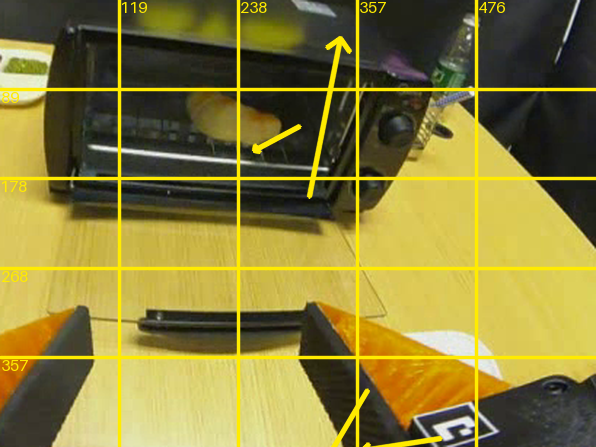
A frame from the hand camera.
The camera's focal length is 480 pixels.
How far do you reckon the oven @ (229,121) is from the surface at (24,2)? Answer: 20.2 inches.
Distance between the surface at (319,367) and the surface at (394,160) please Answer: 12.9 inches.
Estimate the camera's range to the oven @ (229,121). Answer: 16.8 inches.
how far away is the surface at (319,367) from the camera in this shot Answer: 5.6 inches.
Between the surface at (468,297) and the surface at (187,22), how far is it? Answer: 15.8 inches.
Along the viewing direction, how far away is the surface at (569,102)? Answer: 37.9 inches.
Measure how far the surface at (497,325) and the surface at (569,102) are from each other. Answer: 31.8 inches.
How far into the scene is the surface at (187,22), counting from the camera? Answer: 13.2 inches.
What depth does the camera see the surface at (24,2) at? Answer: 23.3 inches.
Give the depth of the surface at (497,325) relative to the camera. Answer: 17.4 inches.
